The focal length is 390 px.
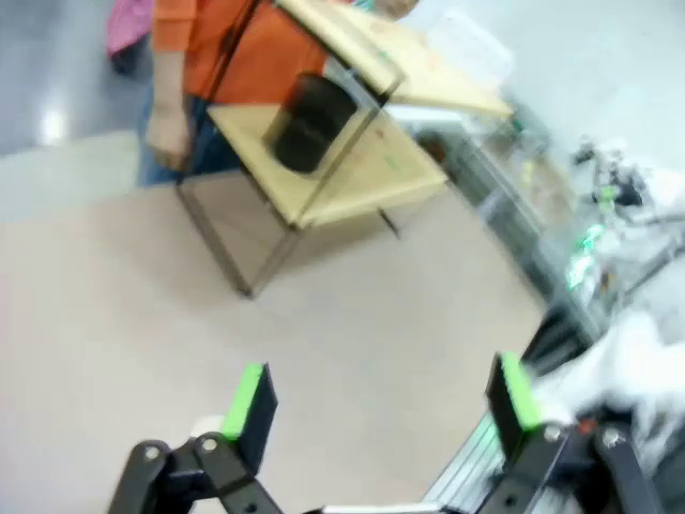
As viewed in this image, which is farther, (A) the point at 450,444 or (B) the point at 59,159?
(B) the point at 59,159

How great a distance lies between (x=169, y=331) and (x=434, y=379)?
0.476 meters

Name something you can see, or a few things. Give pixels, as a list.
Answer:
- shelf (353, 161)

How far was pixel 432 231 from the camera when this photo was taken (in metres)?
1.059

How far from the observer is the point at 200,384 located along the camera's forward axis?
436mm

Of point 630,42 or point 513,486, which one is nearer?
point 513,486

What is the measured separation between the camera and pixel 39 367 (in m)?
0.316

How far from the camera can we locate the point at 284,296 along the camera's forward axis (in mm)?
602

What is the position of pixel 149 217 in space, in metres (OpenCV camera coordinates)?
(-0.303, -0.090, 0.526)

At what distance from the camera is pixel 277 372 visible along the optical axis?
514mm

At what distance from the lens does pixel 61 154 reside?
111.1 centimetres

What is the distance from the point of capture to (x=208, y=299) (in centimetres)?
51.3

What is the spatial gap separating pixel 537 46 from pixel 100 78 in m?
3.011

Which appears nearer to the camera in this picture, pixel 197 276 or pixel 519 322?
pixel 197 276

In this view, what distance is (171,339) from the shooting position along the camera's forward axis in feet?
1.458

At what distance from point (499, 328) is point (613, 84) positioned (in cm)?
276.6

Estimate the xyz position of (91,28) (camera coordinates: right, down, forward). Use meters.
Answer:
(-1.520, -1.461, 1.554)

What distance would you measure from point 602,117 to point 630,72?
49.8 centimetres
